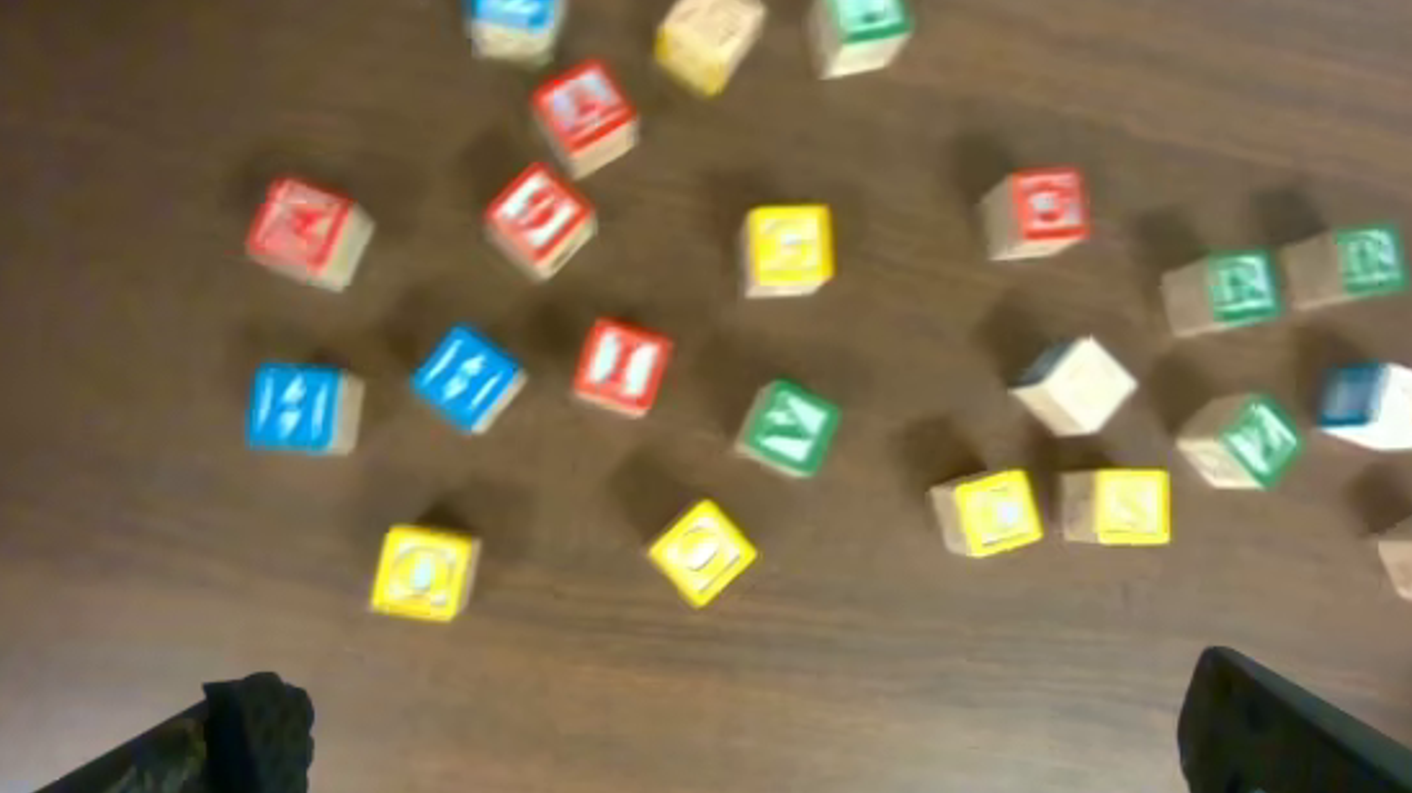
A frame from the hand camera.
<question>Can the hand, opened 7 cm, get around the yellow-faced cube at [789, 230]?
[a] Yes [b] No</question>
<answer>a</answer>
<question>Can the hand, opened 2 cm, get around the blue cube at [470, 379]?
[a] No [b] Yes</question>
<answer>a</answer>
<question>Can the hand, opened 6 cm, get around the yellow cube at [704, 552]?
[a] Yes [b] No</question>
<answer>a</answer>
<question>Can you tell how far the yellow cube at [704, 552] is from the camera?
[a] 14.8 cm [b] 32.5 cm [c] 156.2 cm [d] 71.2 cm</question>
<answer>b</answer>
